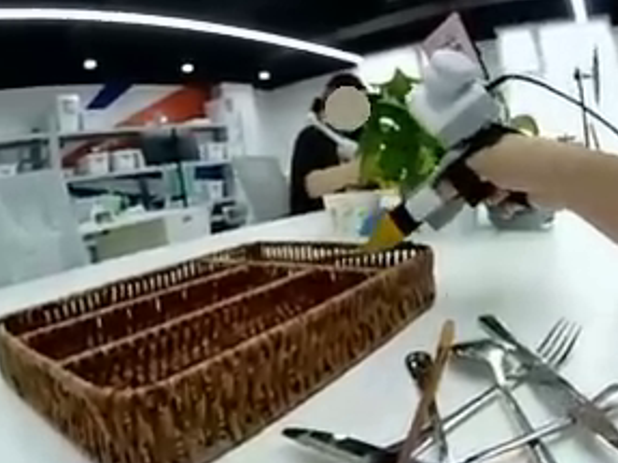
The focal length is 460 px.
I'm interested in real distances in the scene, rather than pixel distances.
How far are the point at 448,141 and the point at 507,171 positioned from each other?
0.06 metres

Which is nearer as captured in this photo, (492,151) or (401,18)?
(492,151)

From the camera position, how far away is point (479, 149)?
359 mm

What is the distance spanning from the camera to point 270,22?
14.022 feet

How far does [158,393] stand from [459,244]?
0.58 meters

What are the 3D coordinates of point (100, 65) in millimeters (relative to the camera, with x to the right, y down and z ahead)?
(-2313, -1957, 4598)

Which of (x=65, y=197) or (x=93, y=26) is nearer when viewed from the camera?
(x=65, y=197)

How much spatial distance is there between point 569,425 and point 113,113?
540.5 cm

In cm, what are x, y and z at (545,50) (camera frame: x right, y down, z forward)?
(241.6, -180.0, 386.4)

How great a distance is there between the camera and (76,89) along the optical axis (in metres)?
4.59

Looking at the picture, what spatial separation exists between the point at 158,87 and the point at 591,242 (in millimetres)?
5310

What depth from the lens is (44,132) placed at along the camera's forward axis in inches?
168.08

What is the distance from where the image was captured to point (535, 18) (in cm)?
377.5

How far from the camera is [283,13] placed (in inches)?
161.19

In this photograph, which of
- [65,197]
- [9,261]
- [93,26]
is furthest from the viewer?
[93,26]

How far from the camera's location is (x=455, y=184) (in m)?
0.37

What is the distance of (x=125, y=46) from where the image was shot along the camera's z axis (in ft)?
14.33

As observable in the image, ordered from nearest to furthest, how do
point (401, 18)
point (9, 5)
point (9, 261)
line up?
point (9, 261) < point (9, 5) < point (401, 18)

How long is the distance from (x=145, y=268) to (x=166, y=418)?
64.3 centimetres

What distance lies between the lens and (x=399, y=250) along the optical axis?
0.43m

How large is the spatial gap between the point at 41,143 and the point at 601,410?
5.19 meters

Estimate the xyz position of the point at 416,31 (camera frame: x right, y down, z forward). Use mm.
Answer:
(1224, -2152, 4524)

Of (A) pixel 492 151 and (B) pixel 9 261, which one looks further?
(B) pixel 9 261
